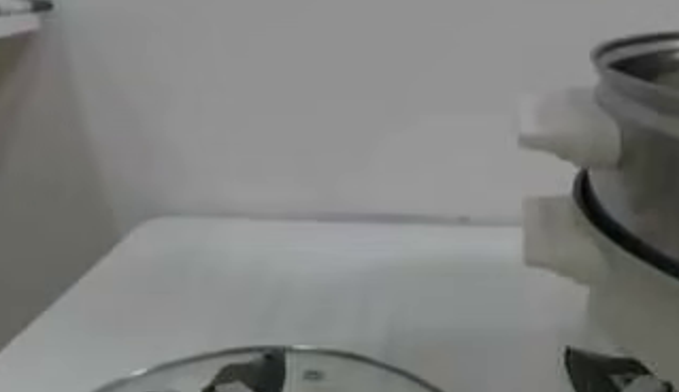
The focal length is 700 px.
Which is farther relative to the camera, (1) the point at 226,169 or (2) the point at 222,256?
(1) the point at 226,169

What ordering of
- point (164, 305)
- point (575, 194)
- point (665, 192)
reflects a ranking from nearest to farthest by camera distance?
point (665, 192) < point (575, 194) < point (164, 305)

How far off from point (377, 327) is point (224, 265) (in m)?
0.175

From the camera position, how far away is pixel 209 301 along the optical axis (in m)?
0.573

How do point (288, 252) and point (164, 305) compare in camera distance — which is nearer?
point (164, 305)

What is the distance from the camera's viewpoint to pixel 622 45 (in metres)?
0.392

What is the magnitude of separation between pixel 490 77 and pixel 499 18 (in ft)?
0.183

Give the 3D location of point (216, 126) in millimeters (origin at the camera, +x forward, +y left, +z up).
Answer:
(723, 124, 70)

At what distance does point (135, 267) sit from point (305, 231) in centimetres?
16.3

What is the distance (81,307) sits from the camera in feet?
1.872

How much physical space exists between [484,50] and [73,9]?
0.405 m

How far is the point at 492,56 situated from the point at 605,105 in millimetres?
355

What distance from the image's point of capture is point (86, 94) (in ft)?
2.411

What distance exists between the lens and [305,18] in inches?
26.50

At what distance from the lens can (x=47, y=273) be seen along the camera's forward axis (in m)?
0.808

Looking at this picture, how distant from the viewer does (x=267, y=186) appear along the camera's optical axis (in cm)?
73.5

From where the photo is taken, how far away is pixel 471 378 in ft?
1.512

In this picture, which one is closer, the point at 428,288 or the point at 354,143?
the point at 428,288

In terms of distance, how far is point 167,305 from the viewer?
56.9cm

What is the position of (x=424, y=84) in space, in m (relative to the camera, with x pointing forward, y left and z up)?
(0.674, -0.083, 0.108)

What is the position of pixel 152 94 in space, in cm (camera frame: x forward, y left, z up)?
(72.4, 18.8, 10.2)

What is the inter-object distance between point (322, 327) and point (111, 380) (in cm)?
15.1

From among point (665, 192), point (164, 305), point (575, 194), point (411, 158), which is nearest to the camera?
point (665, 192)
